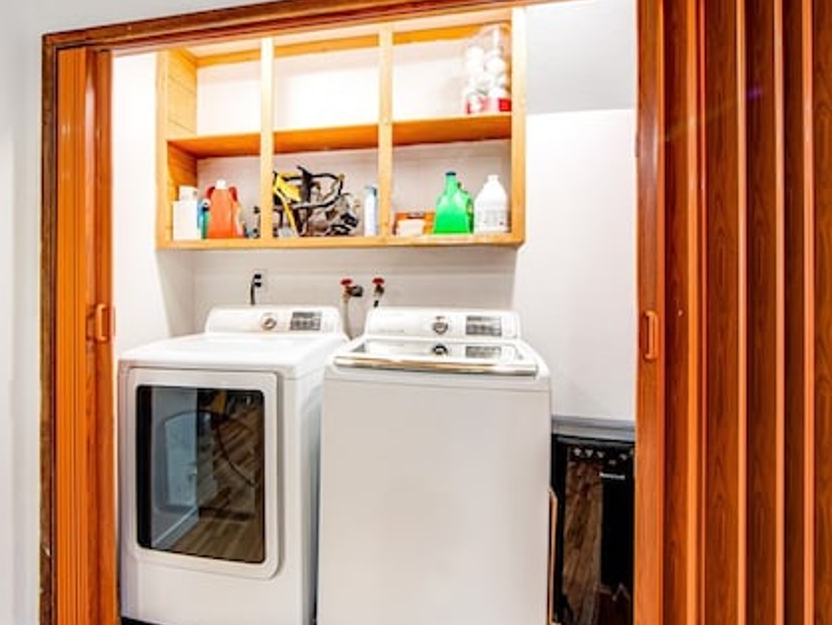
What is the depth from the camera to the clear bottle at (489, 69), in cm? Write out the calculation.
Edge pixels: (487, 26), (488, 114)
Physical span across the line of sight ≈ 38.2 cm
Span in pixels = √((488 − 487)² + (114 − 26)²) = 88 px
Focal length ≈ 520 px
Distance = focal length × physical span ÷ span in pixels = 520 × 38.2 ÷ 88 = 225.7 cm
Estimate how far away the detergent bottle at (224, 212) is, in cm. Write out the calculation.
Edge pixels: (224, 179), (224, 239)
Physical span across the line of sight ≈ 29.5 cm
Span in pixels = 239 − 179 = 60 px
Distance = focal length × physical span ÷ span in pixels = 520 × 29.5 ÷ 60 = 255.7 cm
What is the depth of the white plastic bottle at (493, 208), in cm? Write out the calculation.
Edge pixels: (491, 174), (491, 234)
Physical span across the line of sight ≈ 25.4 cm
Span in pixels = 234 − 174 = 60 px
Distance = focal length × physical span ÷ span in pixels = 520 × 25.4 ÷ 60 = 220.1 cm
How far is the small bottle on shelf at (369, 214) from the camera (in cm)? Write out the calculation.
Edge pixels: (370, 185), (370, 237)
Physical span across the line of sight ≈ 23.7 cm
Span in pixels = 237 − 185 = 52 px
Distance = focal length × physical span ÷ span in pixels = 520 × 23.7 ÷ 52 = 237.0 cm
